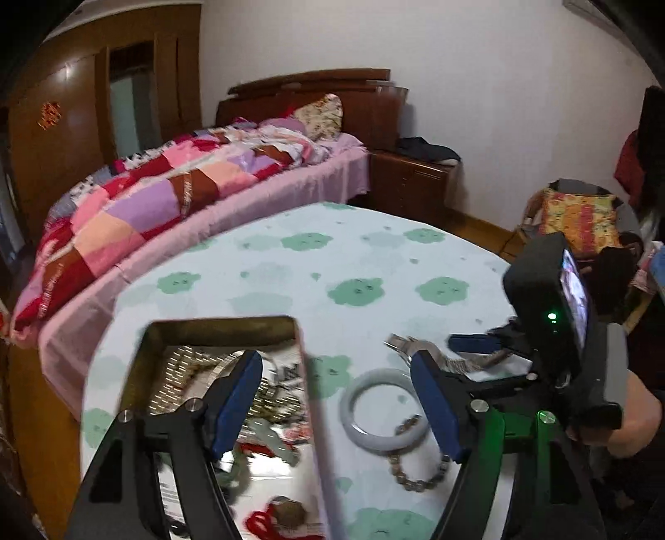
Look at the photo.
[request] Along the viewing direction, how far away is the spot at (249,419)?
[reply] 16 cm
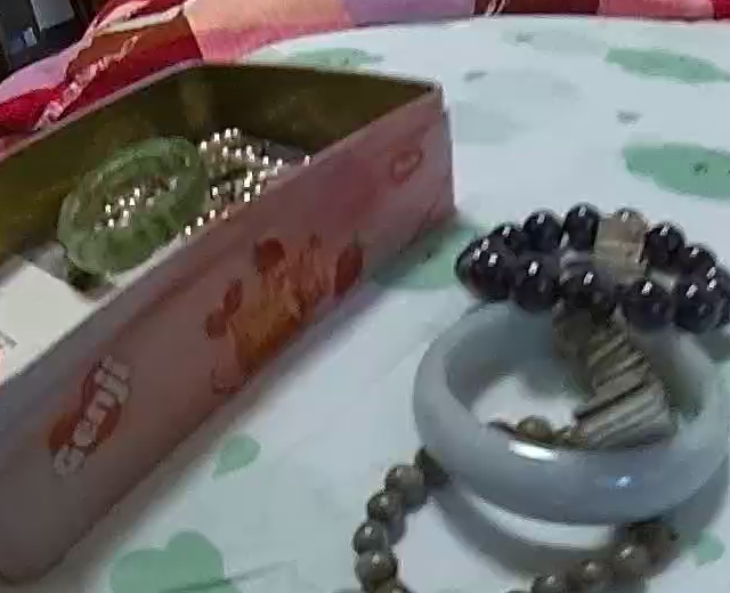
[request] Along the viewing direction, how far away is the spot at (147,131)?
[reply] 31 cm
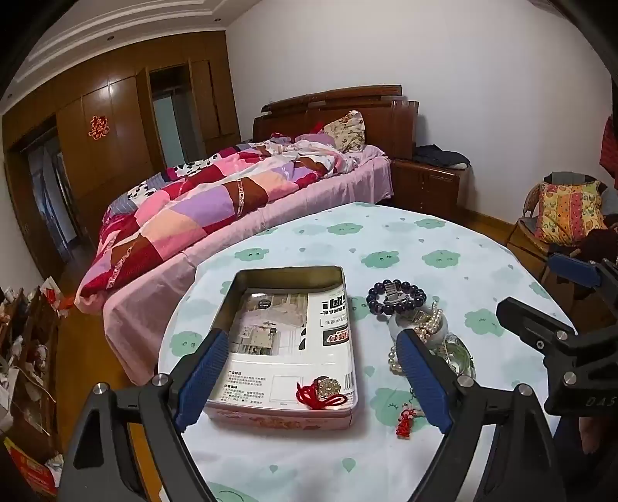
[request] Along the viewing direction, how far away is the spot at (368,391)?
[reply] 21 cm
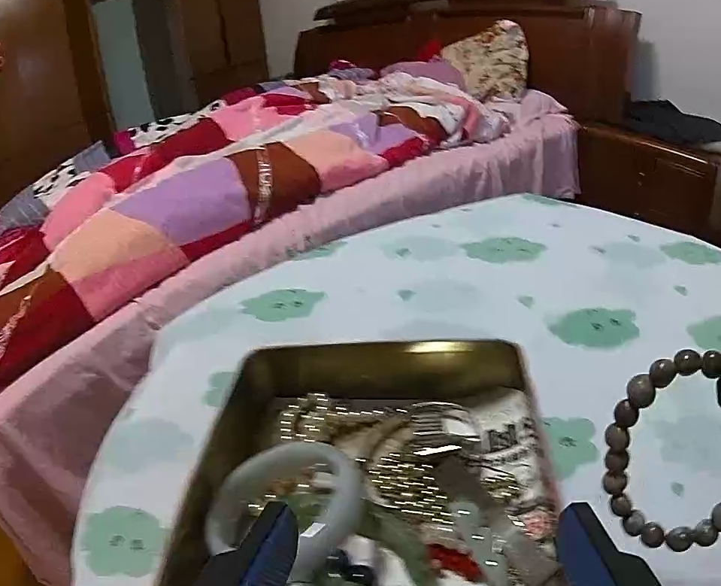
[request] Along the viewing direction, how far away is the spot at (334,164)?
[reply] 106 cm
